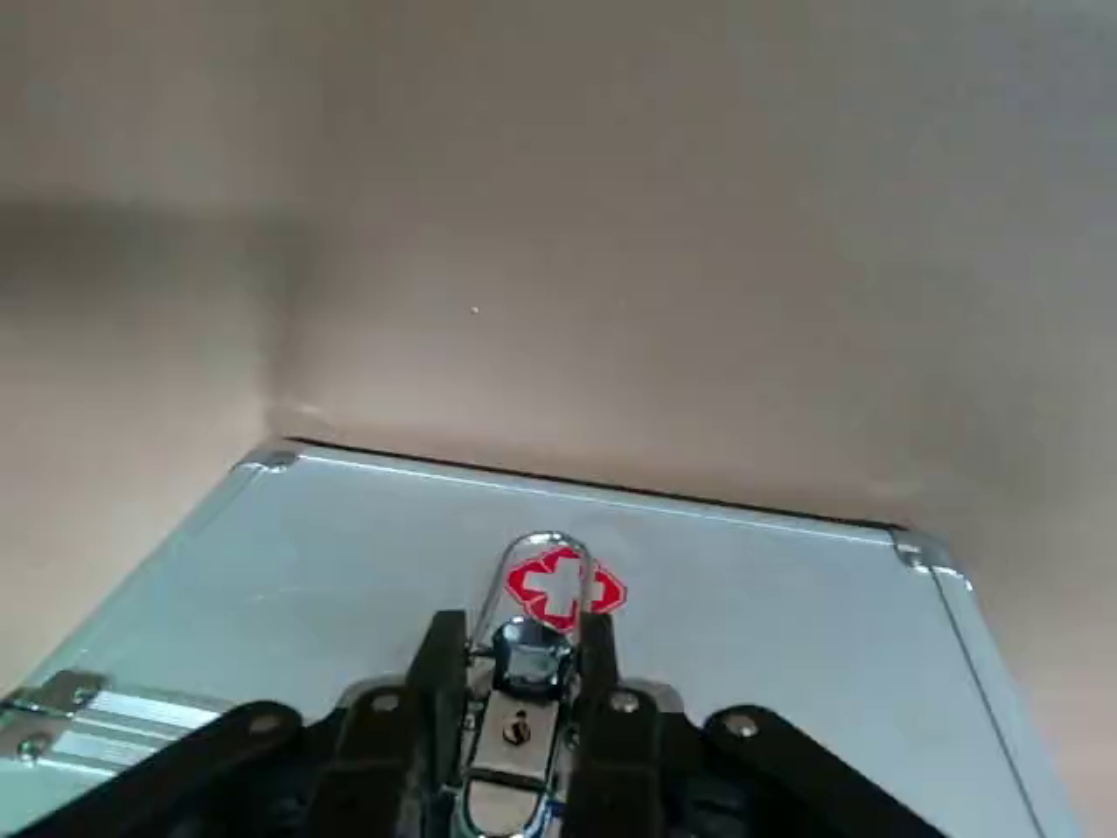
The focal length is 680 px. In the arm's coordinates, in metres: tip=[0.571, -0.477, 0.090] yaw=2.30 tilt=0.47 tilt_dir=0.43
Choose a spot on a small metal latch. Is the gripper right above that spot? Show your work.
Small metal latch: pixel (508, 725)
Spot straight below the gripper: (525, 648)
Gap right in the picture ≈ -0.001 m
Gap up in the picture ≈ -0.004 m
Picture right, in the arm's axes = (cos(yaw), sin(yaw)) = (cos(2.30), sin(2.30)) = (-0.666, 0.746)
Picture up, in the arm's axes = (-sin(yaw), cos(yaw)) = (-0.746, -0.666)
Move = gap right * picture right + gap up * picture up = -0.001 * (-0.666, 0.746) + (-0.004) * (-0.746, -0.666) = (0.004, 0.002) m
New position = tip + move = (0.571, -0.477) + (0.004, 0.002) = (0.575, -0.475) m
Distance to move = sqrt(0.004^2 + 0.002^2) = 0.004 m
Lined up (within 0.02 m)? 0.004 < 0.02, so yes
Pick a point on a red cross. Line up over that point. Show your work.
Red cross: pixel (564, 582)
Spot straight below the gripper: (525, 648)
Gap right in the picture ≈ 0.003 m
Gap up in the picture ≈ -0.013 m (measured parallel to the ground, though from here the point appears above the landing spot)
Picture right, in the arm's axes = (cos(yaw), sin(yaw)) = (cos(2.30), sin(2.30)) = (-0.666, 0.746)
Picture up, in the arm's axes = (-sin(yaw), cos(yaw)) = (-0.746, -0.666)
Move = gap right * picture right + gap up * picture up = 0.003 * (-0.666, 0.746) + (-0.013) * (-0.746, -0.666) = (0.008, 0.011) m
New position = tip + move = (0.571, -0.477) + (0.008, 0.011) = (0.579, -0.466) m
Distance to move = sqrt(0.008^2 + 0.011^2) = 0.014 m
Lined up to begin with (within 0.02 m)? 0.014 < 0.02, so yes
